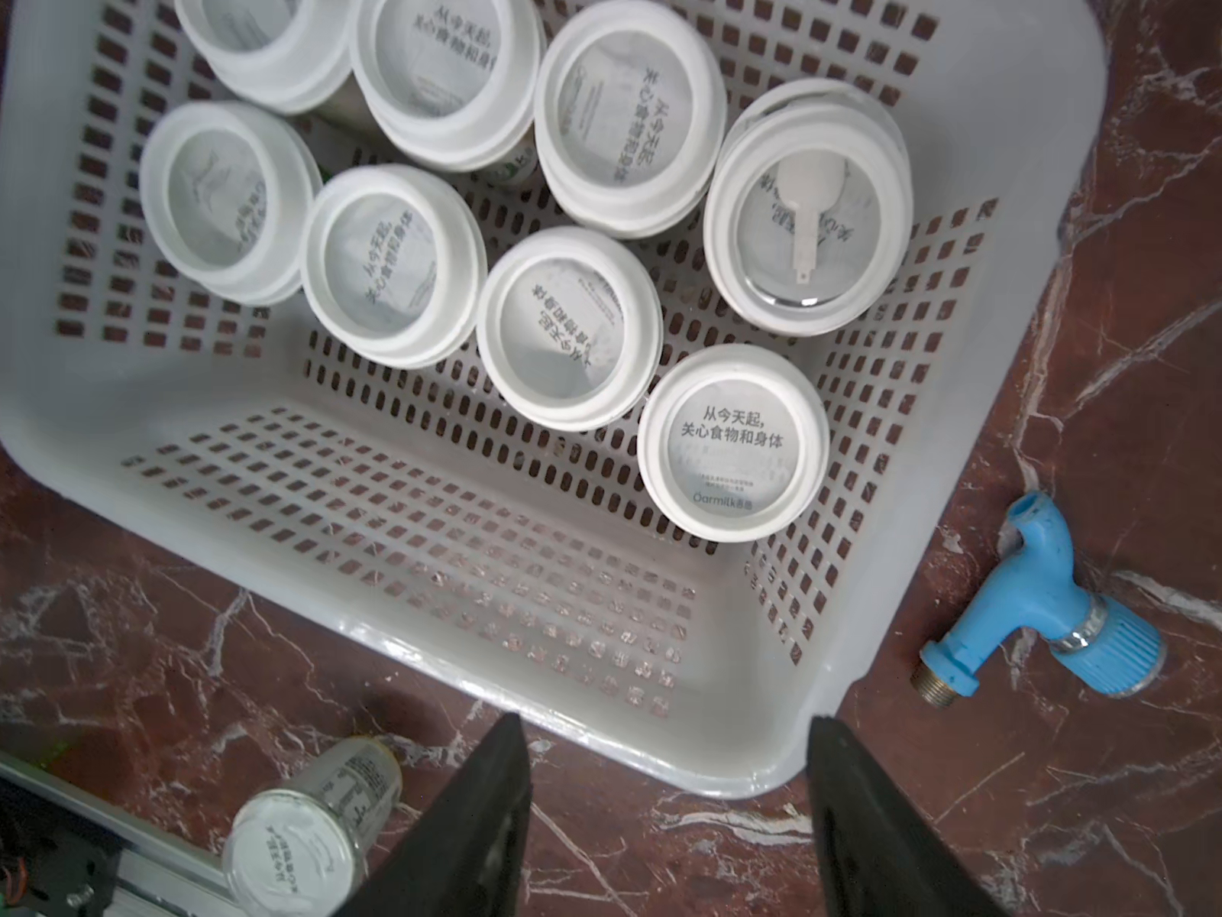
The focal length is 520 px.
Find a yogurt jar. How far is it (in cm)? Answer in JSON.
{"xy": [633, 97], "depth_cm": 18.7}
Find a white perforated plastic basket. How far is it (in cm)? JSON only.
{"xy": [465, 536], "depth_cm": 24.7}
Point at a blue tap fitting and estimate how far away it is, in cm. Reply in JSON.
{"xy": [1101, 638], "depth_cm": 23.1}
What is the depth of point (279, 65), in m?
0.192
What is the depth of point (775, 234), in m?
0.188
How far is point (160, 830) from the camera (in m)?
0.357
